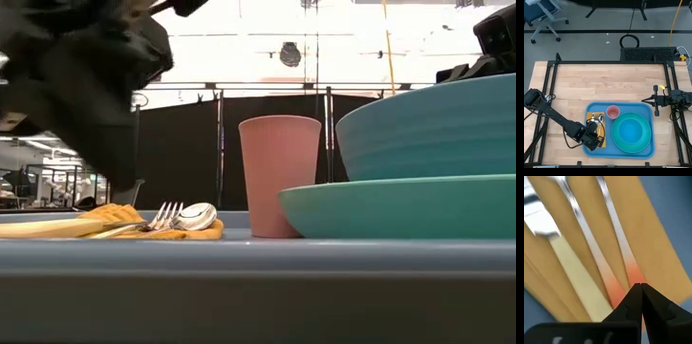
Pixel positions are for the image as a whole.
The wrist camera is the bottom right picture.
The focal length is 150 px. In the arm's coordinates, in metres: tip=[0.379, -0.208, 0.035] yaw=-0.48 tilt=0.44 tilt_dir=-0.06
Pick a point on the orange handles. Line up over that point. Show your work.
Orange handles: at (631, 274)
Spot straight below the gripper: (624, 277)
Gap right in the picture ≈ 0.006 m
Gap up in the picture ≈ 0.003 m
Picture right, in the arm's axes = (cos(yaw), sin(yaw)) = (cos(-0.48), sin(-0.48)) = (0.887, -0.462)
Picture up, in the arm's axes = (-sin(yaw), cos(yaw)) = (0.462, 0.887)
Move = gap right * picture right + gap up * picture up = 0.006 * (0.887, -0.462) + 0.003 * (0.462, 0.887) = (0.007, 0.000) m
Goal = tip + move = (0.379, -0.208) + (0.007, 0.000) = (0.386, -0.208) m
Distance to move = sqrt(0.007^2 + 0.000^2) = 0.007 m
Already lined up (within 0.02 m)? 0.007 < 0.02, so yes
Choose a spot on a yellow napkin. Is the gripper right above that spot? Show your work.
Yellow napkin: at (657, 237)
Spot straight below the gripper: (624, 277)
Gap right in the picture ≈ 0.034 m
Gap up in the picture ≈ 0.036 m
Picture right, in the arm's axes = (cos(yaw), sin(yaw)) = (cos(-0.48), sin(-0.48)) = (0.887, -0.462)
Picture up, in the arm's axes = (-sin(yaw), cos(yaw)) = (0.462, 0.887)
Move = gap right * picture right + gap up * picture up = 0.034 * (0.887, -0.462) + 0.036 * (0.462, 0.887) = (0.047, 0.016) m
Goal = tip + move = (0.379, -0.208) + (0.047, 0.016) = (0.426, -0.192) m
Distance to move = sqrt(0.047^2 + 0.016^2) = 0.050 m
Lined up (within 0.02 m)? 0.050 >= 0.02, so no
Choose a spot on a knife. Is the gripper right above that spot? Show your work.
Knife: at (536, 213)
Spot straight below the gripper: (624, 277)
Gap right in the picture ≈ -0.065 m
Gap up in the picture ≈ 0.053 m
Picture right, in the arm's axes = (cos(yaw), sin(yaw)) = (cos(-0.48), sin(-0.48)) = (0.887, -0.462)
Picture up, in the arm's axes = (-sin(yaw), cos(yaw)) = (0.462, 0.887)
Move = gap right * picture right + gap up * picture up = -0.065 * (0.887, -0.462) + 0.053 * (0.462, 0.887) = (-0.033, 0.077) m
Goal = tip + move = (0.379, -0.208) + (-0.033, 0.077) = (0.346, -0.131) m
Distance to move = sqrt((-0.033)^2 + 0.077^2) = 0.084 m
Lined up (within 0.02 m)? 0.084 >= 0.02, so no
